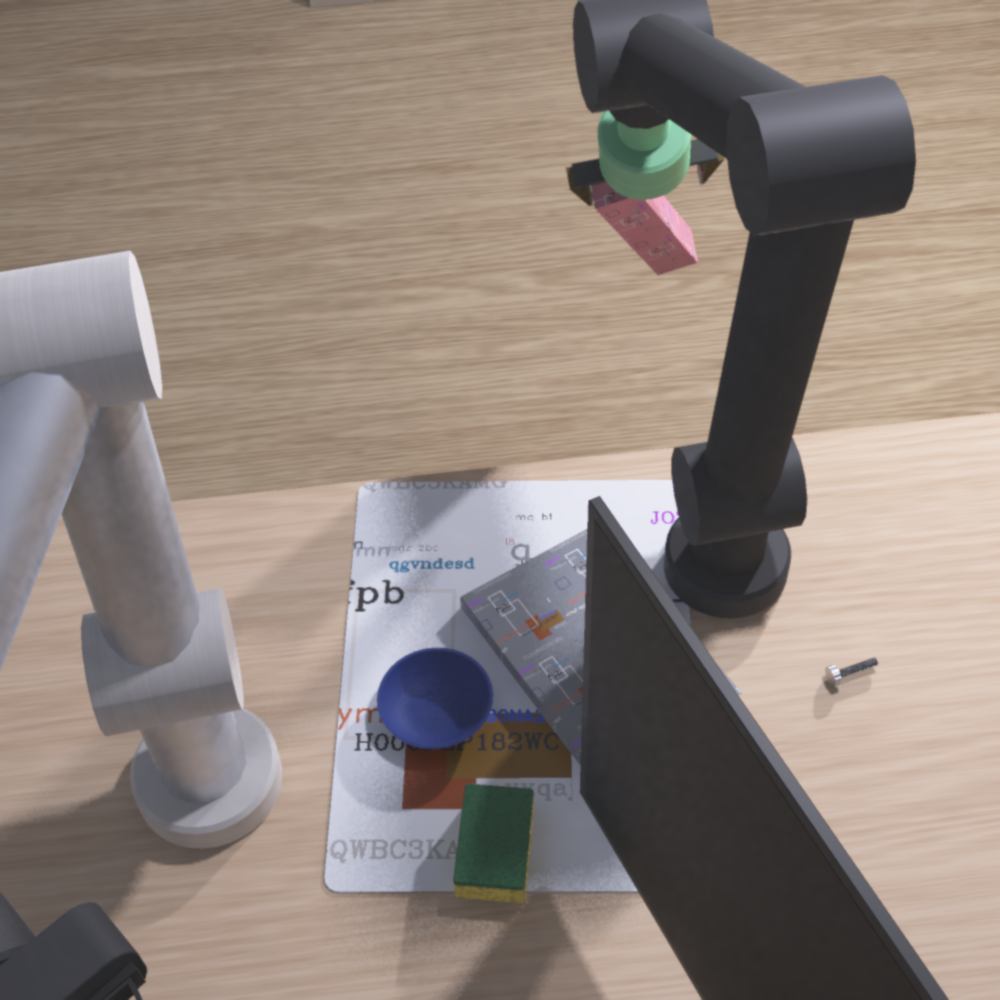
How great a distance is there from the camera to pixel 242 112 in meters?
3.10

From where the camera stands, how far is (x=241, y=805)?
124.4 cm

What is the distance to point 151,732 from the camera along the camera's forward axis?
3.820 ft

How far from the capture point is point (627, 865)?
112.5 cm

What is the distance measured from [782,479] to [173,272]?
1799mm

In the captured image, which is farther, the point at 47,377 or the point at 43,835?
the point at 43,835

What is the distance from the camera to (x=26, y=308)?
907 mm

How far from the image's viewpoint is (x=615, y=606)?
916mm

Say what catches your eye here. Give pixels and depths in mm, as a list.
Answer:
- box (648, 228): 1504 mm
- bowl (434, 698): 1334 mm

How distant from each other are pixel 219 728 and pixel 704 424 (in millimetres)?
1508

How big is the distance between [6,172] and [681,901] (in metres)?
2.44

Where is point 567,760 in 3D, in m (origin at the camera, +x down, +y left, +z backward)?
(0.222, -0.057, -1.298)

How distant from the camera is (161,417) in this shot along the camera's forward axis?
8.522ft

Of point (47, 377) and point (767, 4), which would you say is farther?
point (767, 4)

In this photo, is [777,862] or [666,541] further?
[666,541]

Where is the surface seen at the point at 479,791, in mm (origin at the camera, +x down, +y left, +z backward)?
(239, 17, -1248)

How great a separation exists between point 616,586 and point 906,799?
0.50 metres

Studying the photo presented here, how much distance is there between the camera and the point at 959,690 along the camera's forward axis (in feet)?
4.37
